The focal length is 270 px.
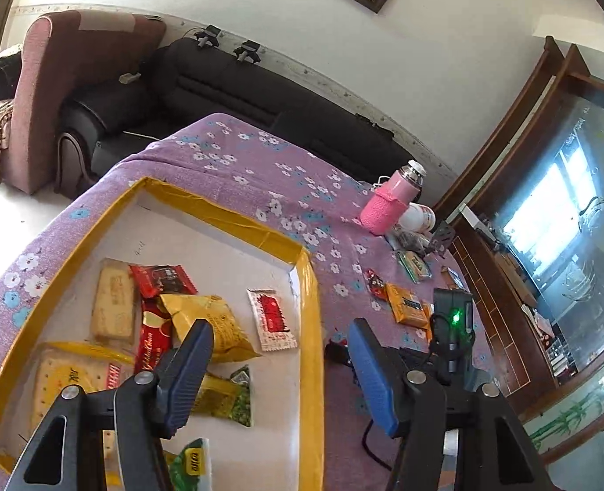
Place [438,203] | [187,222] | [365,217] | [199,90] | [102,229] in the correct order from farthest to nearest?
[438,203] → [199,90] → [365,217] → [187,222] → [102,229]

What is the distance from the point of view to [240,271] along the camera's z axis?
30.7 centimetres

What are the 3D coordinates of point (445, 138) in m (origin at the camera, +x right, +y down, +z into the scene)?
(1.093, -0.804, 1.725)

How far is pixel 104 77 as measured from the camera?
913 mm

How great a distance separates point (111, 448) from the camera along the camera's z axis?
10.1 centimetres

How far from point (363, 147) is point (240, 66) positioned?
2.881 ft

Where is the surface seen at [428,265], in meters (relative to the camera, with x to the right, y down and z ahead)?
(0.343, 0.052, 0.673)

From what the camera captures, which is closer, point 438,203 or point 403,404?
point 403,404

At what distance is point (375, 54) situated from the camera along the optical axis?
4.543 feet

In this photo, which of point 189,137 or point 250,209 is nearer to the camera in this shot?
point 250,209

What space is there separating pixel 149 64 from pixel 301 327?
1691mm

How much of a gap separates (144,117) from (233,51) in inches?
27.47

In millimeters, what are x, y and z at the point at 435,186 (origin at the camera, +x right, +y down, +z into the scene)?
(1086, -475, 1966)

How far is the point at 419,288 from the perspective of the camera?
546 millimetres

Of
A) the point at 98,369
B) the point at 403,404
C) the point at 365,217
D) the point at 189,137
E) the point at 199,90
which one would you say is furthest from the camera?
the point at 199,90

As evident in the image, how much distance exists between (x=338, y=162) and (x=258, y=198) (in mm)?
1256

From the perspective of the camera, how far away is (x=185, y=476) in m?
0.107

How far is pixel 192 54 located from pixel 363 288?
5.030ft

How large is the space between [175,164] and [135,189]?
0.128 meters

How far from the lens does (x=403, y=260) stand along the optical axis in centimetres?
58.1

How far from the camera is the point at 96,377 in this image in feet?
0.417

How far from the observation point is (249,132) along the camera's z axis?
652 millimetres

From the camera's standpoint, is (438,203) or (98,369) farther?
(438,203)
